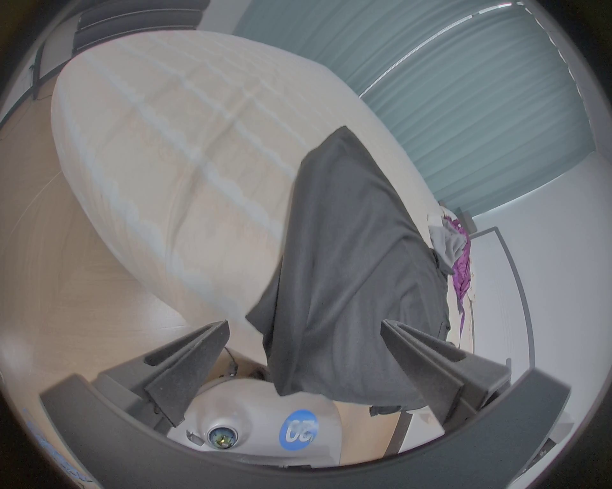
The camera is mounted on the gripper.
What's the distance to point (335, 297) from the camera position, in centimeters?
15.8

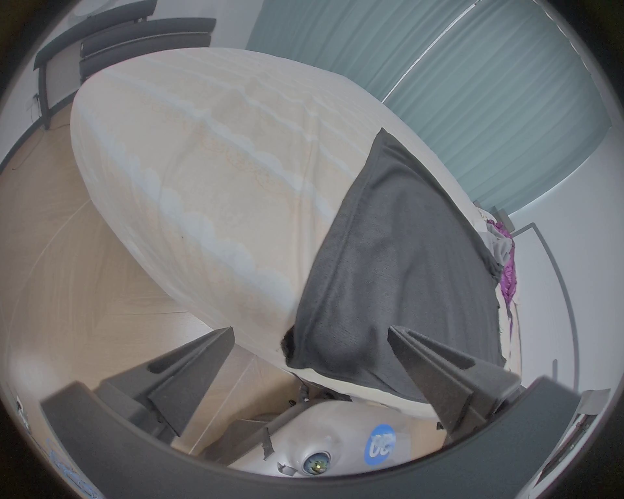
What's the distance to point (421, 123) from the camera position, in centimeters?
109.1

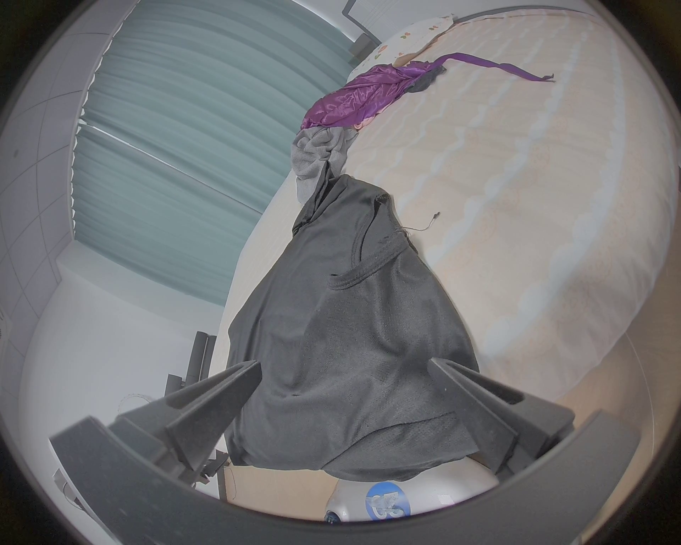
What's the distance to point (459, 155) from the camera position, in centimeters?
14.9

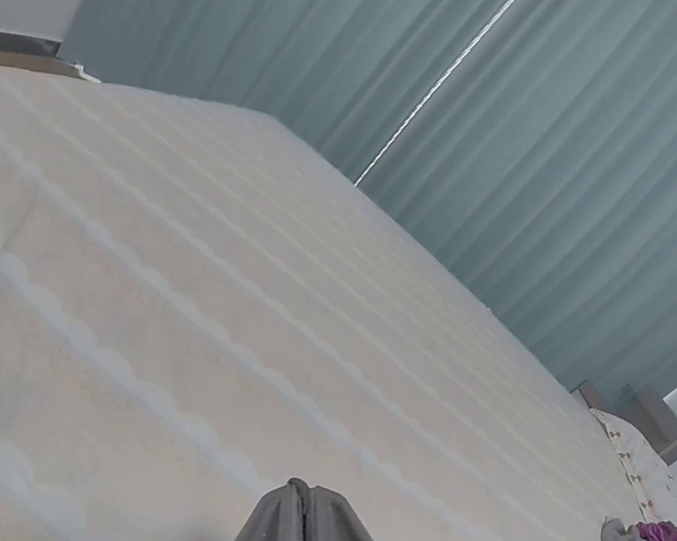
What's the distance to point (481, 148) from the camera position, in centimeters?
130.1

